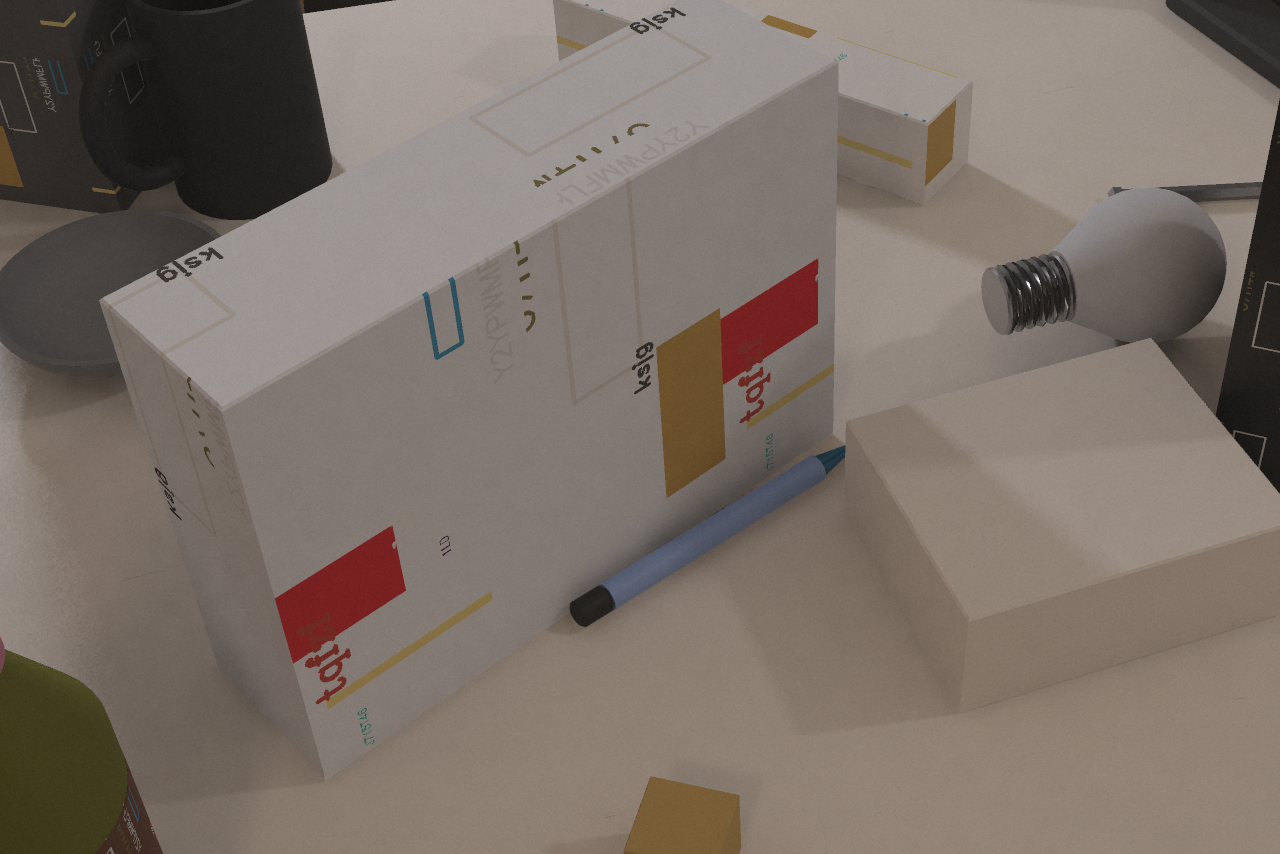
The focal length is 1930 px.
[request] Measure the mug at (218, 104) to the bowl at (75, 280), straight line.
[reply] about 9.0 cm
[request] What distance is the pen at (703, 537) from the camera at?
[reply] about 64.4 cm
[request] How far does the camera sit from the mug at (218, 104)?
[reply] about 76.3 cm
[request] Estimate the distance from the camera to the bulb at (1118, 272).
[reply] about 67.9 cm
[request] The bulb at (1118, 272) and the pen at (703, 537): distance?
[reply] about 17.7 cm
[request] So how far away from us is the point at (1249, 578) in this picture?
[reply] about 59.7 cm
